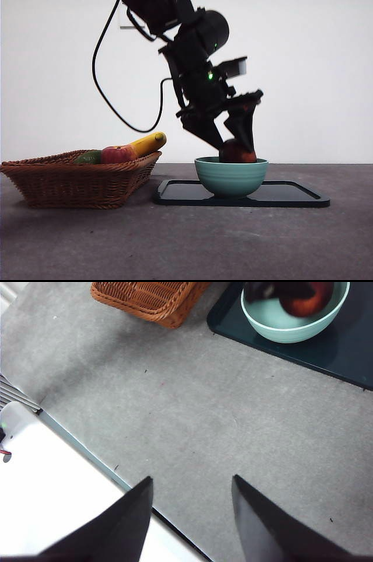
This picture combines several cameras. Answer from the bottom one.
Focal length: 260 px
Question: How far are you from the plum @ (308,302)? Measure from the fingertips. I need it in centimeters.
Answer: Estimated at 28.5 cm.

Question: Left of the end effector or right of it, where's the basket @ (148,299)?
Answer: left

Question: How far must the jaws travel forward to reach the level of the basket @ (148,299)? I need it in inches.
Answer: Approx. 16.0 in.

